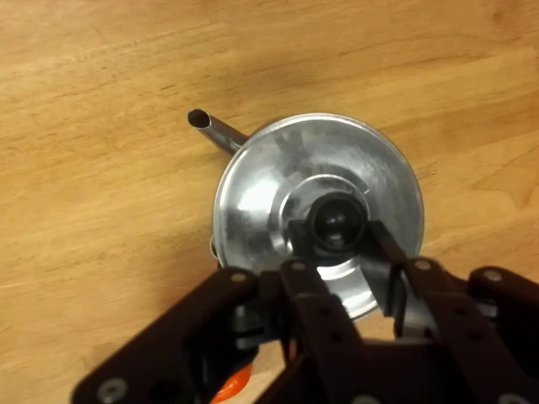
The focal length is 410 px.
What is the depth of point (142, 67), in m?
0.316
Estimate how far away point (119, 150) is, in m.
0.325
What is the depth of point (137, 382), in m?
0.081
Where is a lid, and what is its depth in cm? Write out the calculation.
Pixel: (314, 155)
Edges: (215, 200), (415, 178)
Apparent span = √((415 − 215)² + (200 − 178)²) = 201 px
Actual span ≈ 9.5 cm
Distance = focal length × actual span / apparent span = 410 × 9.5 / 201 = 19.4 cm
